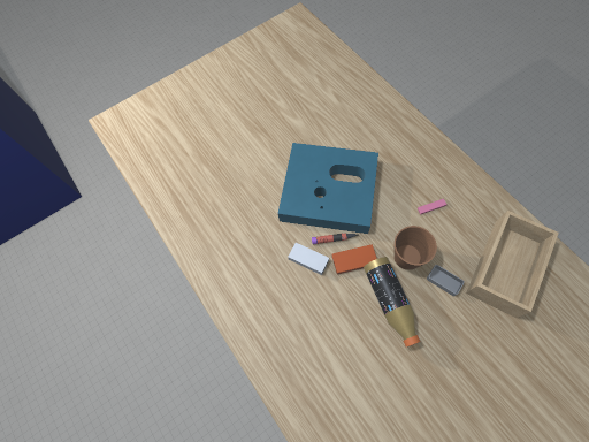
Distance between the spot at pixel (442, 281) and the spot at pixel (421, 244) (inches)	3.5 inches
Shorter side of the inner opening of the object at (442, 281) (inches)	1.3 inches
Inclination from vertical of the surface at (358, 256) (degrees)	90 deg
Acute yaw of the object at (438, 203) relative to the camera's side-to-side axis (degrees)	19 deg
